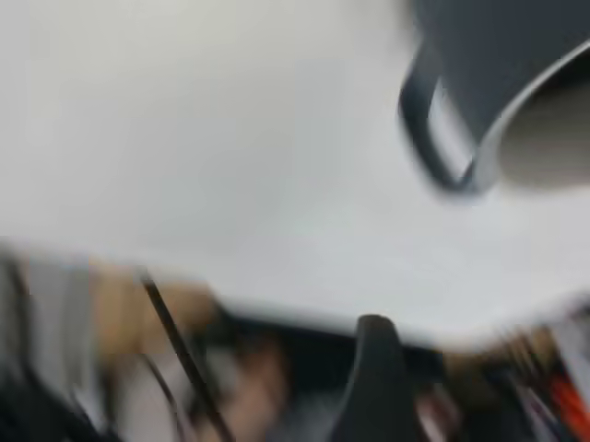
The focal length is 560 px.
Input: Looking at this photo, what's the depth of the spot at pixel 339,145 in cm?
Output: 30 cm
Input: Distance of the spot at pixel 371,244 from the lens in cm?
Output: 42 cm
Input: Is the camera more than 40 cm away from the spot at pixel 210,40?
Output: no
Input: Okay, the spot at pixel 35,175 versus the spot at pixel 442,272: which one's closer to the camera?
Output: the spot at pixel 35,175
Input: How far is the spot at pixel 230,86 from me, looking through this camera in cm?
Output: 25 cm
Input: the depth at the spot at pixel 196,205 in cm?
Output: 33 cm
